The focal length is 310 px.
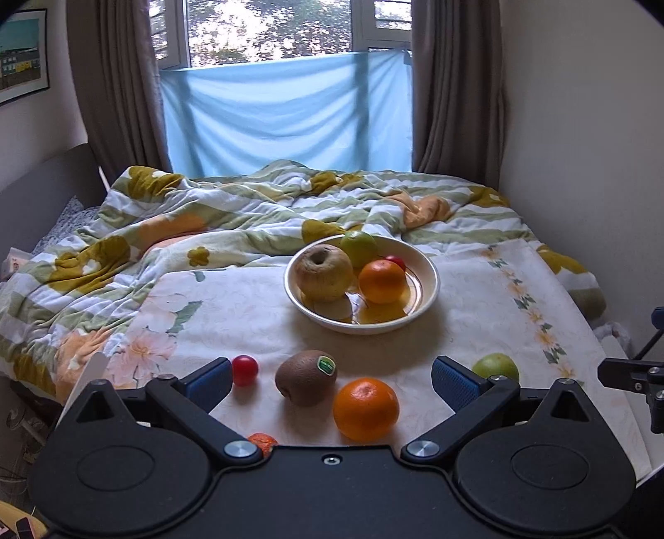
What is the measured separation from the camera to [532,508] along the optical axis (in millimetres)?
36

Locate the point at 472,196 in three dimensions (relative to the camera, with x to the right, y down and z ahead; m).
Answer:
(0.534, -0.354, 1.054)

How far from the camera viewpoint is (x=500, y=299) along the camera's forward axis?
15.07 inches

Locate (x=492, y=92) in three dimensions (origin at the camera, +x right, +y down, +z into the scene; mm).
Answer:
(728, -895, 1048)

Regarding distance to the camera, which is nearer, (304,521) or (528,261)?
(304,521)

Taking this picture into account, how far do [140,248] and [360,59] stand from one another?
1.274 meters

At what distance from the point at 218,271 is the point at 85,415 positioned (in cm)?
41.7

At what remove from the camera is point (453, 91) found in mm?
1110

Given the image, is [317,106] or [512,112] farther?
[317,106]

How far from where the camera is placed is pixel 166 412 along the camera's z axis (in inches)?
2.94

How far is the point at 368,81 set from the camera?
1254 millimetres

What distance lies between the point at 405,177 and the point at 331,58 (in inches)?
27.77

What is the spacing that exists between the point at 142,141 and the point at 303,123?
826 mm

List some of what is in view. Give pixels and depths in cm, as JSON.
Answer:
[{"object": "kiwi", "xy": [306, 377], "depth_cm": 26.5}, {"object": "cherry tomato", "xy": [245, 370], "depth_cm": 29.2}, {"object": "cream bowl", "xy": [430, 290], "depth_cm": 37.2}, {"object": "brownish apple", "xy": [324, 271], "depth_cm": 34.9}, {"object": "large orange", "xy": [365, 408], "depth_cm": 23.5}, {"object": "floral cloth", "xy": [477, 298], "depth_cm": 38.7}]

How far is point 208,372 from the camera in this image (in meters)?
0.118

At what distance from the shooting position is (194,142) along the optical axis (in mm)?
1399

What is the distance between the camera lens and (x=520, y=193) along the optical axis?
1106mm
